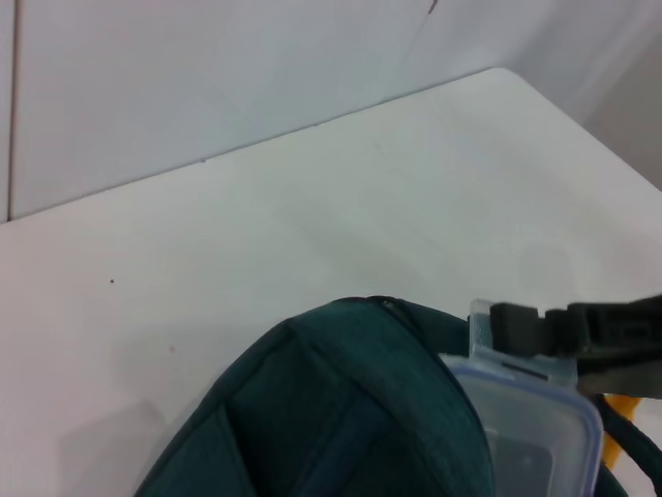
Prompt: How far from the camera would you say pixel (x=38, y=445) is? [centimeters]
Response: 32.2 cm.

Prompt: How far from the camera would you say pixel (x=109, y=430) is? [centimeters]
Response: 34.0 cm.

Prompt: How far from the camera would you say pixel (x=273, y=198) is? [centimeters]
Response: 50.3 cm.

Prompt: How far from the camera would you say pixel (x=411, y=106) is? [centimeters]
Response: 67.1 cm.

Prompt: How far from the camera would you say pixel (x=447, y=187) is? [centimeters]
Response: 60.2 cm.

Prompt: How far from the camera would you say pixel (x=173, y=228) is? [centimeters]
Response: 44.5 cm.

